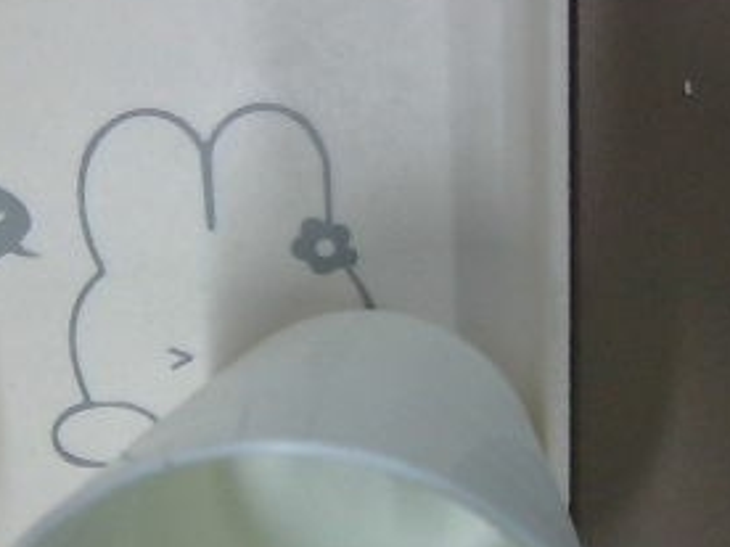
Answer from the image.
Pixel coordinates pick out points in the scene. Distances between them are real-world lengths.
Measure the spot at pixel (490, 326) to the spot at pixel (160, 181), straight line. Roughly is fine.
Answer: 6 centimetres
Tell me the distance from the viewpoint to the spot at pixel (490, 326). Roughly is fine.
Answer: 21 centimetres
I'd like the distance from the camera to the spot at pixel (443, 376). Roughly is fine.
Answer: 18 centimetres
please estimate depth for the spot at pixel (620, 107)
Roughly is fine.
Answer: 20 centimetres
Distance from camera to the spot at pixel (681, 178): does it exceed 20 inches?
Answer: No
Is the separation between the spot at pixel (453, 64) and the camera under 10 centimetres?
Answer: No
